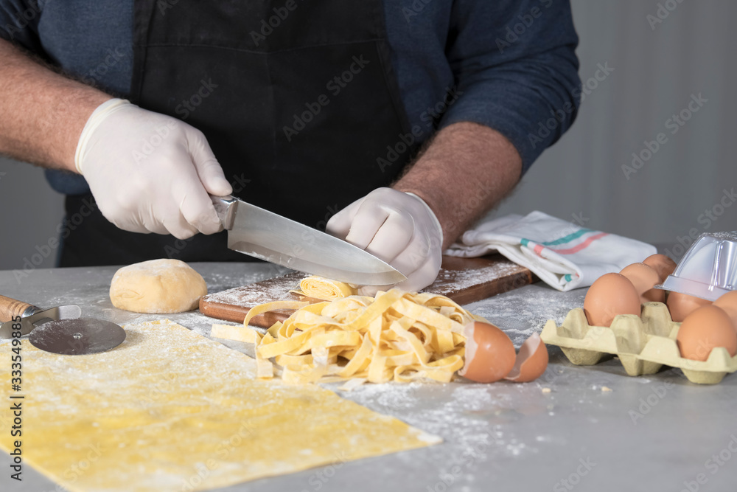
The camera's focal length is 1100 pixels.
> What length does the ball of dough have?
Approximately 92 mm.
> Which is the more faraway one, the ball of dough or the white kitchen towel?
The white kitchen towel is further.
> For a two-finger grasp, how wide is the brown egg at 486,353?
47 mm
